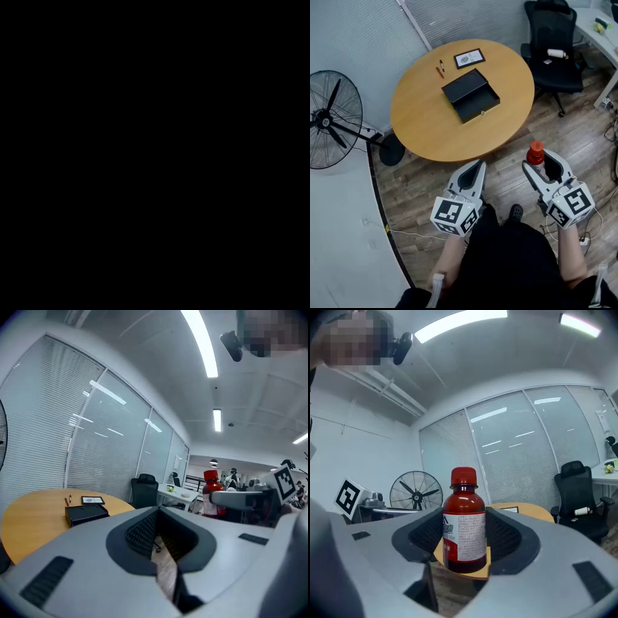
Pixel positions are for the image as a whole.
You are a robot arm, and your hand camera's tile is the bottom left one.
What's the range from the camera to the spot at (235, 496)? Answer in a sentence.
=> By my estimate, the spot at (235, 496) is 0.4 feet from the camera.
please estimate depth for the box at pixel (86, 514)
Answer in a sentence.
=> The estimated depth of the box at pixel (86, 514) from the camera is 1.4 feet.
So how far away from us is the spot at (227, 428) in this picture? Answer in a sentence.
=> The spot at (227, 428) sits 9.7 feet from the camera.
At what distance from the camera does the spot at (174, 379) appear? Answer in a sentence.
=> The estimated depth of the spot at (174, 379) from the camera is 6.1 feet.
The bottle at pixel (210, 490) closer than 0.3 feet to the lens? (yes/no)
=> No
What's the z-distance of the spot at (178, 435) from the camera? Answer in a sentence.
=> From the lens, the spot at (178, 435) is about 9.7 feet away.
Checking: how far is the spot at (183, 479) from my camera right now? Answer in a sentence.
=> The picture puts the spot at (183, 479) at a depth of 13.4 feet.
